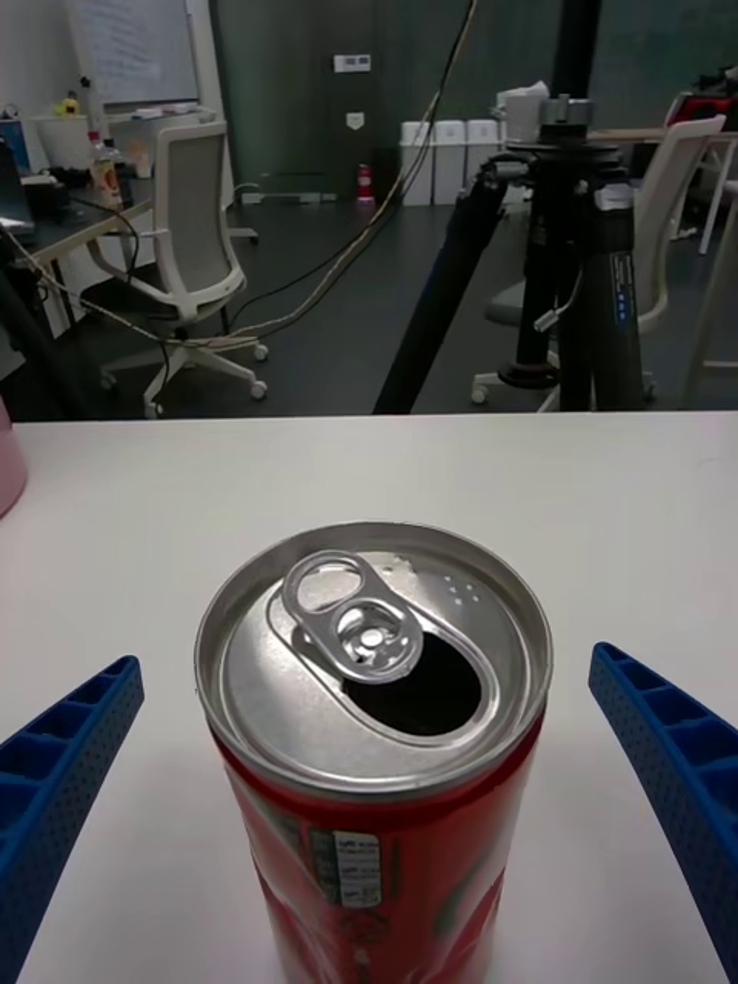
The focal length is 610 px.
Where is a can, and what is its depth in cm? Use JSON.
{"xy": [377, 740], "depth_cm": 7.7}
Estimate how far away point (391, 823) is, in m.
0.07
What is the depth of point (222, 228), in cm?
231.8
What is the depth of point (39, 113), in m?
2.71
